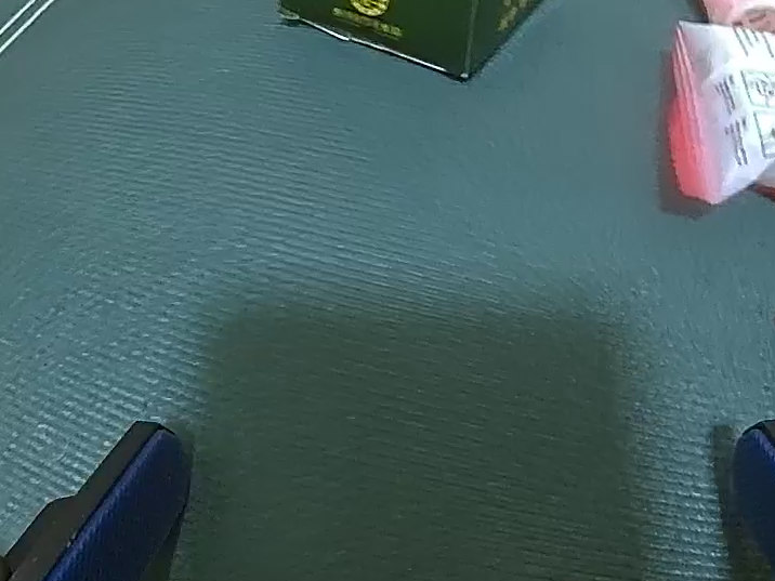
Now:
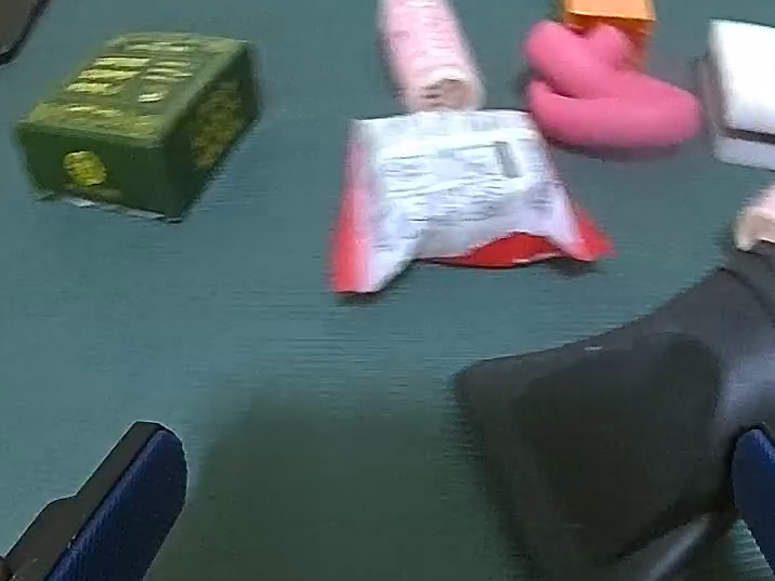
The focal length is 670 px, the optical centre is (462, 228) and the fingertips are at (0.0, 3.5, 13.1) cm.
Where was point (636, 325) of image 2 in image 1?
out of view
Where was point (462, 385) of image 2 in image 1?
out of view
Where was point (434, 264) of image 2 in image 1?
[756, 192]
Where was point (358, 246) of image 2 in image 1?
[700, 153]
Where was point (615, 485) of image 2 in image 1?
out of view
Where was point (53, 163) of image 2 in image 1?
out of view
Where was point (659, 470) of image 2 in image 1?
out of view
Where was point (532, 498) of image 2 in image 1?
out of view
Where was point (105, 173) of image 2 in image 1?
[386, 6]
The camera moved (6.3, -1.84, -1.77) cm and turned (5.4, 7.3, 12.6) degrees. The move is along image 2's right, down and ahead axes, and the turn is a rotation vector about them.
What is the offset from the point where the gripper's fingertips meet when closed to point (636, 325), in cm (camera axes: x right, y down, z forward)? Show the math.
Same point in image 1: out of view, so can't triangulate
Estimated depth ≈ 13.7 cm
Right of the camera = (x − centre x) × depth ÷ focal length = (636 − 462) × 13.7 ÷ 670 = 3.6 cm
Down from the camera = (y − centre y) × depth ÷ focal length = (325 − 228) × 13.7 ÷ 670 = 2.0 cm
Offset = (right, down, depth) − fingertips = (3.6, 2.0, 13.7) − (0.0, 3.5, 13.1) = (3.6, -1.5, 0.6) cm
Between the fingers? maybe
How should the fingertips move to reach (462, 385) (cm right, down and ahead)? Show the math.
Same point in image 1: out of view, so can't triangulate
Estimated depth ≈ 16.4 cm
Right of the camera = (x − centre x) × depth ÷ focal length = (462 − 462) × 16.4 ÷ 670 = 0.0 cm
Down from the camera = (y − centre y) × depth ÷ focal length = (385 − 228) × 16.4 ÷ 670 = 3.8 cm
Offset = (right, down, depth) − fingertips = (0.0, 3.8, 16.4) − (0.0, 3.5, 13.1) = (0.0, 0.3, 3.3) cm
Between the fingers? no
